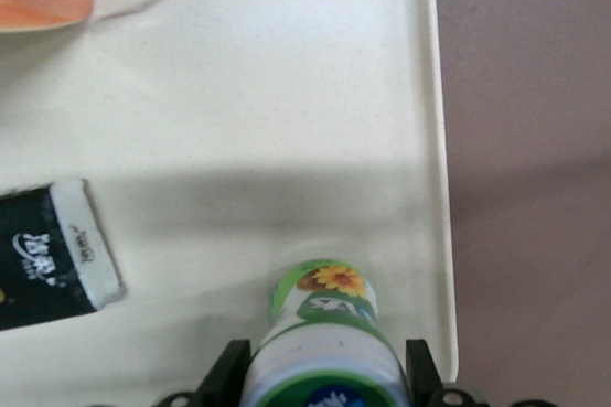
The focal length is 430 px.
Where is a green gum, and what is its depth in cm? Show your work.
Pixel: (324, 368)
Edges: (249, 366), (400, 366)
Span in the image = 400 − 249 = 151 px
Real span ≈ 4.6 cm
Distance from the camera = focal length × real span ÷ span in the image = 430 × 4.6 ÷ 151 = 13.1 cm
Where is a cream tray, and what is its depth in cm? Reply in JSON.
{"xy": [276, 87], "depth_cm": 17.7}
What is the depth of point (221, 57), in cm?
17.3
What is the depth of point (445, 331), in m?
0.209
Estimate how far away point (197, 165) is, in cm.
18.3
